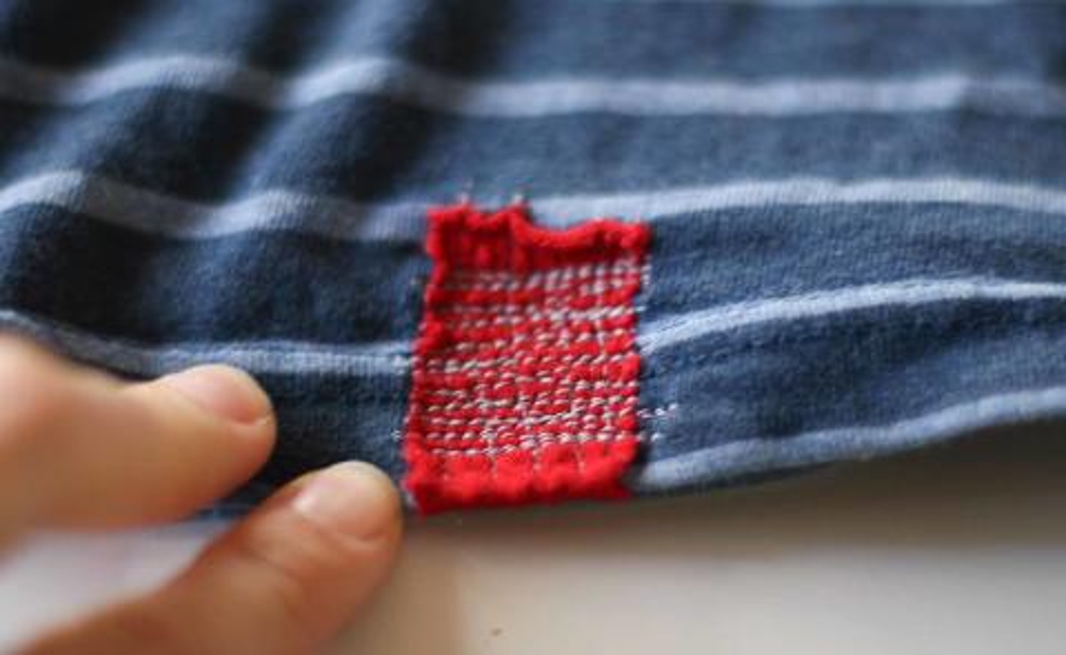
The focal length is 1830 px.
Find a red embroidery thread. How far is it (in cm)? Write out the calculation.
Position in the image: (525, 360)
Edges: (498, 505), (547, 232)
Apparent span = sqrt((547 - 498)^2 + (505 - 232)^2) = 277 px
Actual span: about 2.8 cm
Distance = focal length * actual span / apparent span = 1830 * 2.8 / 277 = 18.5 cm
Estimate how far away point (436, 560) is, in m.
0.179
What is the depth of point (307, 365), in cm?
18.4
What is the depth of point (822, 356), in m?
0.179
